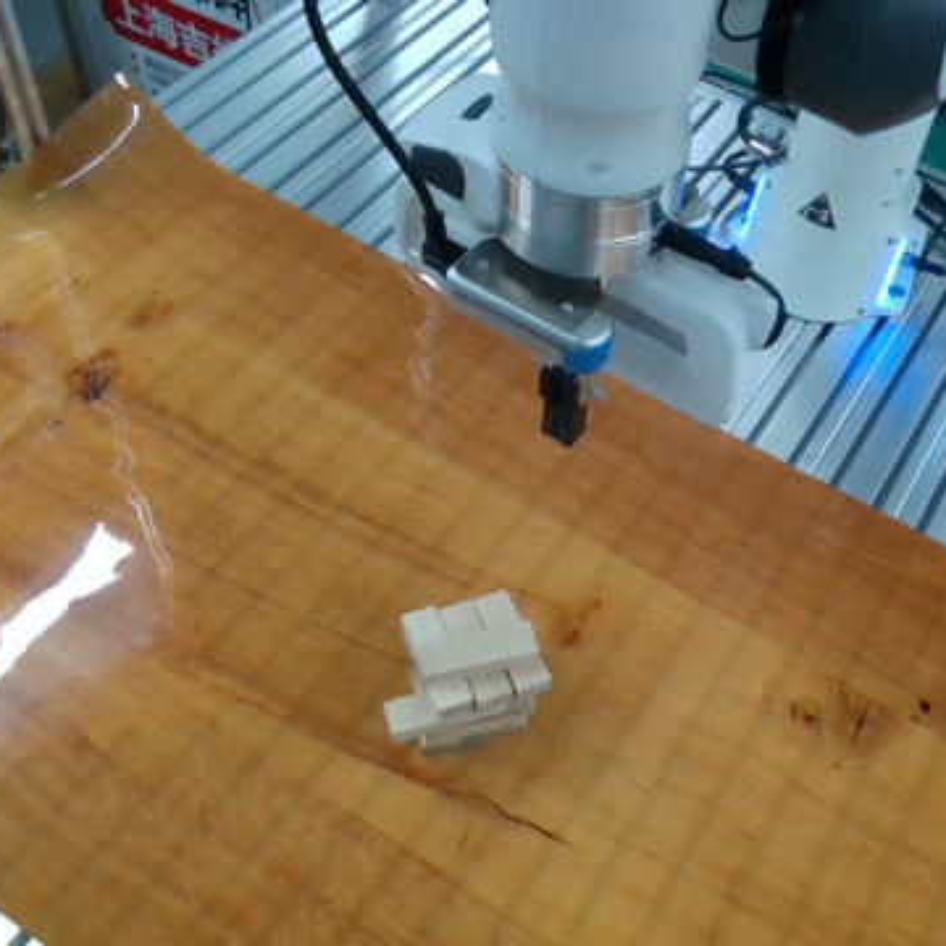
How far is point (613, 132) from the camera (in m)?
0.47
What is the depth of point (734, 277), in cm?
52.3
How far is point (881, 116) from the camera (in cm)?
49.4
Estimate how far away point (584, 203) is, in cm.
49.1
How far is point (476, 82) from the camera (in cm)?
55.8
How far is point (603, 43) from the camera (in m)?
0.43
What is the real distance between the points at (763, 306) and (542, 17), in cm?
16.2
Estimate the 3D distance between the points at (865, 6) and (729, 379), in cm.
17.0
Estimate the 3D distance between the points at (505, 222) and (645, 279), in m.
0.07
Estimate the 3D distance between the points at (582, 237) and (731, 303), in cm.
7.6
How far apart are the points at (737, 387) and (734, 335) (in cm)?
3.1
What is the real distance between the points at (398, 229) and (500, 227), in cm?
9.5
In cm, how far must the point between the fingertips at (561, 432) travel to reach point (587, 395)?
4.8
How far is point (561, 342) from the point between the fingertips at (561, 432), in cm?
9.8
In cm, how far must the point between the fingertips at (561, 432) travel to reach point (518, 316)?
10.2
